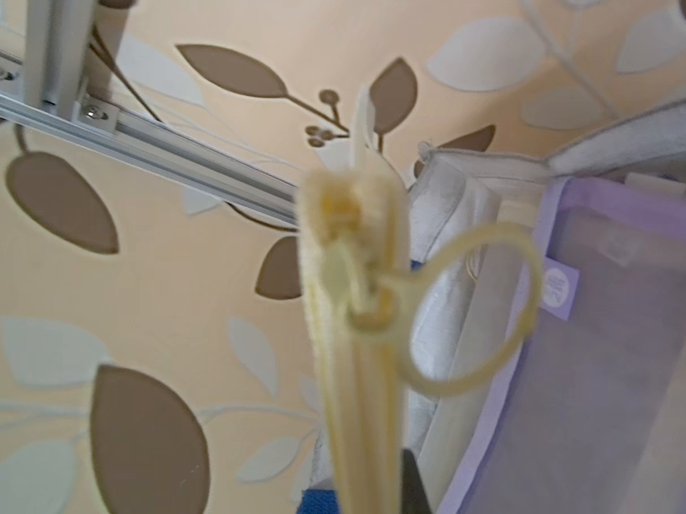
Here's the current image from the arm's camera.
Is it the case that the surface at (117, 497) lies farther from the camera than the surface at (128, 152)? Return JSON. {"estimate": false}
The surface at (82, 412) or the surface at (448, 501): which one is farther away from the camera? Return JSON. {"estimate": "surface at (82, 412)"}
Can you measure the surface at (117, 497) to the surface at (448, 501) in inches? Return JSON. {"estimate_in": 10.8}
